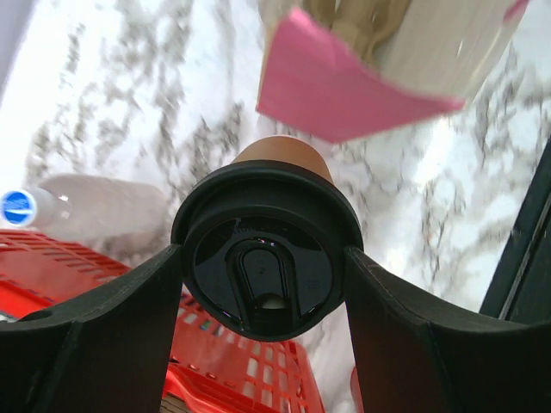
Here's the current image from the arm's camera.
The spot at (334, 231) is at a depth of 14 centimeters.
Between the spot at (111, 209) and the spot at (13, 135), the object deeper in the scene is the spot at (13, 135).
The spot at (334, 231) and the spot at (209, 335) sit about 25 centimeters from each other.
